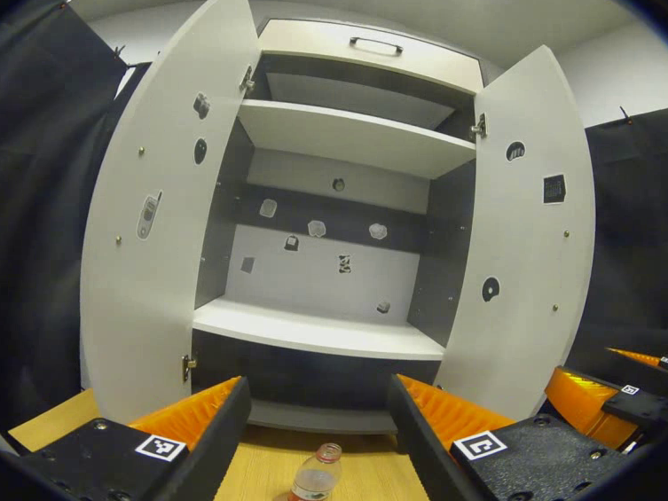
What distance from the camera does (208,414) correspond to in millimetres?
96

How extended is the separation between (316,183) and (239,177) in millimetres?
201

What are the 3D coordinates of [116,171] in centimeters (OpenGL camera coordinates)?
(-18.5, 7.6, -18.1)

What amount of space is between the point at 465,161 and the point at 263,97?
507 mm

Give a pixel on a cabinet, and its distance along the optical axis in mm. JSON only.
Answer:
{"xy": [337, 273], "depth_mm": 726}

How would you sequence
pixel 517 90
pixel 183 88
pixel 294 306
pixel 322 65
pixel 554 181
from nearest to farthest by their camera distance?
1. pixel 183 88
2. pixel 554 181
3. pixel 517 90
4. pixel 322 65
5. pixel 294 306

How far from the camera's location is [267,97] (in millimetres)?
615

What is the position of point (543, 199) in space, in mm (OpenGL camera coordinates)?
(281, 75, -297)

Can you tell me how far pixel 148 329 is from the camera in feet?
0.90

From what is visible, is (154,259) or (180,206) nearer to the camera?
(154,259)

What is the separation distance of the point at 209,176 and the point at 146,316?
0.26 meters

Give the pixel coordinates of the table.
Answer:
(365, 496)

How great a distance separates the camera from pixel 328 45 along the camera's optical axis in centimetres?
45.2

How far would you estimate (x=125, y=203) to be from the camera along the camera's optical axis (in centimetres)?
20.5

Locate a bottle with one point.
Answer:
[313,482]

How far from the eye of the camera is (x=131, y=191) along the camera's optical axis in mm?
212

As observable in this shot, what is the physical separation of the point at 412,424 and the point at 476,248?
1.417 ft

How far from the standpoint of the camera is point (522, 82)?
314 mm

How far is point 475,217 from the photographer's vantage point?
48.2 cm

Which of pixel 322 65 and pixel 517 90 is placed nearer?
pixel 517 90
